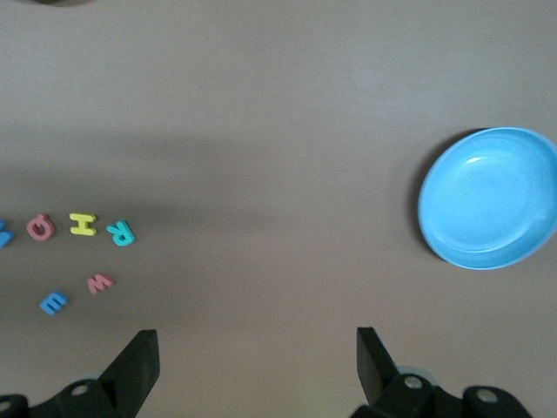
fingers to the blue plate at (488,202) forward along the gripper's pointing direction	0.306 metres
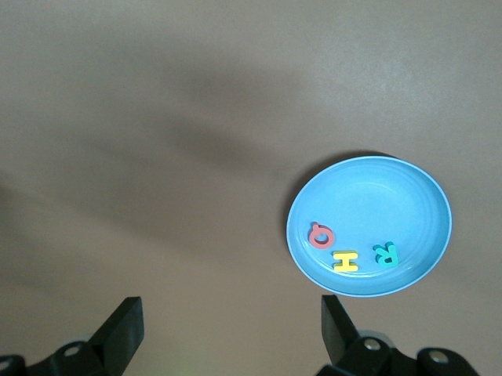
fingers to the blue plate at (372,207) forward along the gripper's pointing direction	0.220 metres
